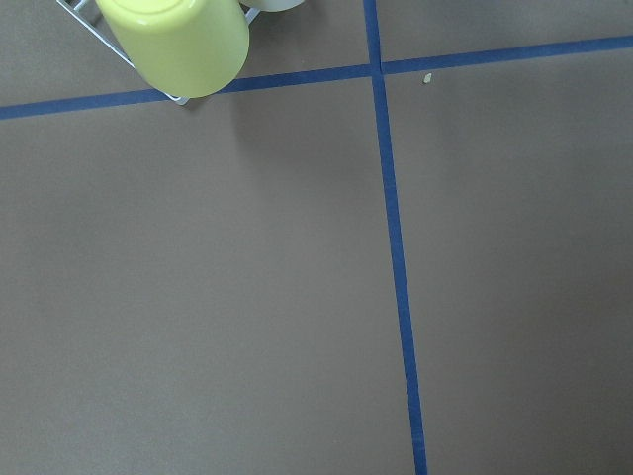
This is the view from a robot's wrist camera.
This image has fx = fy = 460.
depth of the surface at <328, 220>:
369 millimeters
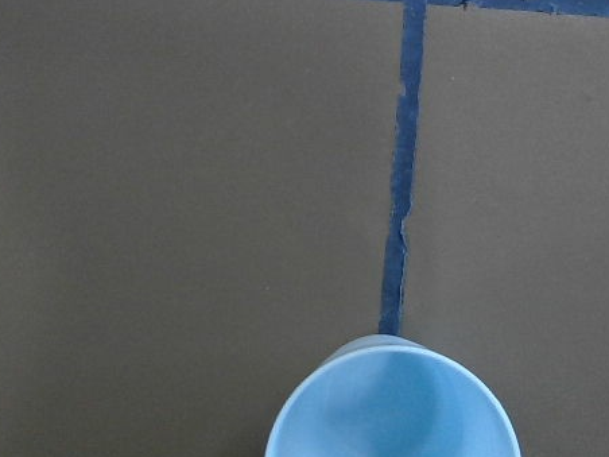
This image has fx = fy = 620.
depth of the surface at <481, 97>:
268 millimeters
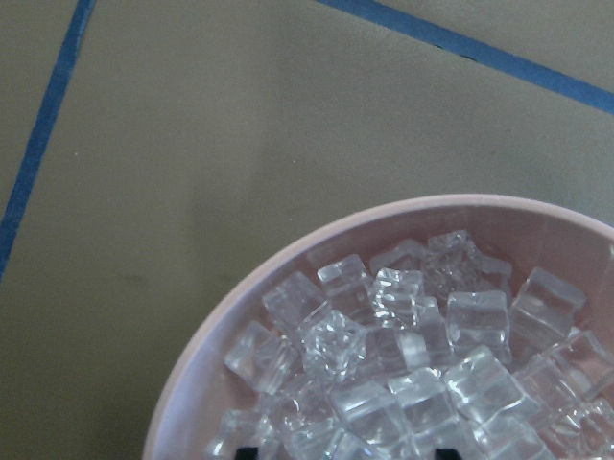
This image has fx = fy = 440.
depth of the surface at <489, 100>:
230 millimeters
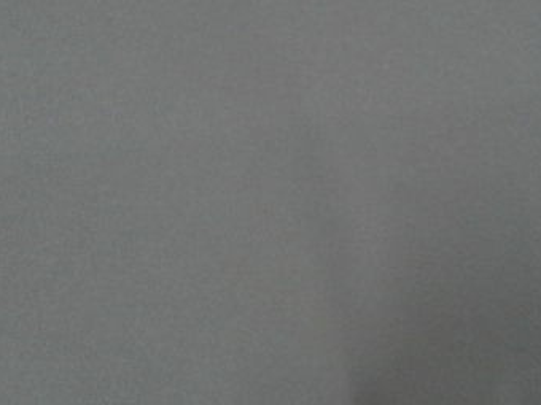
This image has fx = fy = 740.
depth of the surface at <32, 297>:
167 millimeters
